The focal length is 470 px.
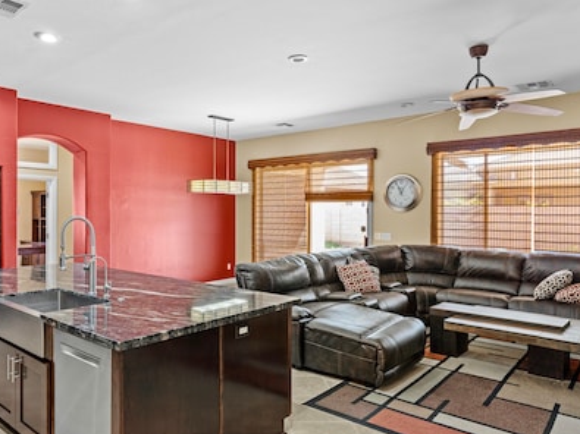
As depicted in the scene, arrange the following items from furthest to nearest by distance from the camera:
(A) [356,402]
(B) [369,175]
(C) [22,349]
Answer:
(B) [369,175]
(A) [356,402]
(C) [22,349]

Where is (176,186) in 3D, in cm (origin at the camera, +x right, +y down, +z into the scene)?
(-198, -52, 796)

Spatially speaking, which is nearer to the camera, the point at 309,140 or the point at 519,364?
the point at 519,364

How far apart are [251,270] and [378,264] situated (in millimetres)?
2339

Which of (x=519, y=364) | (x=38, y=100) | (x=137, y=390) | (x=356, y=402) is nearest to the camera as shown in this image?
(x=137, y=390)

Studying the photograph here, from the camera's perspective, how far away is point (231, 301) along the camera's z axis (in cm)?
272

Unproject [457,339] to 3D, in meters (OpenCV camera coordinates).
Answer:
(1.60, 1.20, 4.81)

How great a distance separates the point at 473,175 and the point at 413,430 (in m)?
4.41

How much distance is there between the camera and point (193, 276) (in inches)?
326

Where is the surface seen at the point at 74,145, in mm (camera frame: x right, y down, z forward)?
(-2953, -977, 6095)

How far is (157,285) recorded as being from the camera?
10.6 ft

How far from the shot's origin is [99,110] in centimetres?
621

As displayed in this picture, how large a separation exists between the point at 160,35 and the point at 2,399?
9.40 ft

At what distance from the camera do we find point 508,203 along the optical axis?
21.3ft

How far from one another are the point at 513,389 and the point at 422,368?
2.33 feet

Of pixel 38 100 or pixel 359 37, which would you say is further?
pixel 38 100

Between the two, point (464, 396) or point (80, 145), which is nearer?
point (464, 396)

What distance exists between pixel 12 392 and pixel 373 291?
4152mm

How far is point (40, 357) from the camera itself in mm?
2265

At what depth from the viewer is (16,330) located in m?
2.43

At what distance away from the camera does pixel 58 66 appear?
432cm

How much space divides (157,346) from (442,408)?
236 cm

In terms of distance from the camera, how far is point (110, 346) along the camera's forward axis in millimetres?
1849
